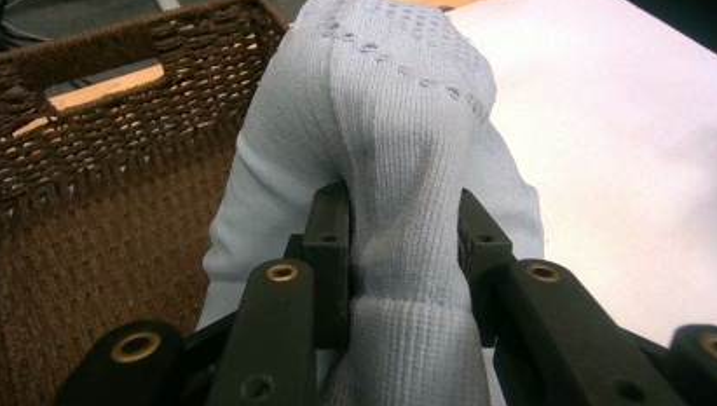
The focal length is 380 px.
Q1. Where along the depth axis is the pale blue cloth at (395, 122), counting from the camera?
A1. 8.5 cm.

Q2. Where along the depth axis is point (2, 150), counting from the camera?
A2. 26.7 cm.

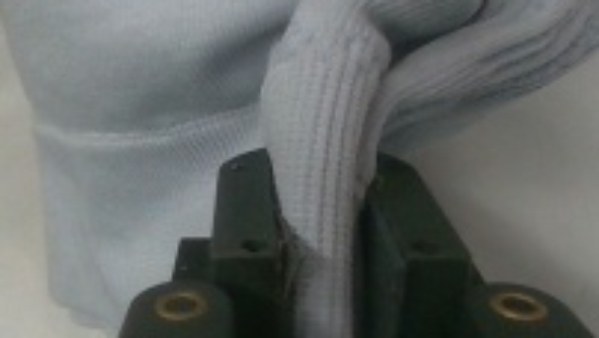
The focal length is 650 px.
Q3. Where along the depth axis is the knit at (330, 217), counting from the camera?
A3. 8.7 cm.

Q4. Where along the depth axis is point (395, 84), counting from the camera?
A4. 9.8 cm.

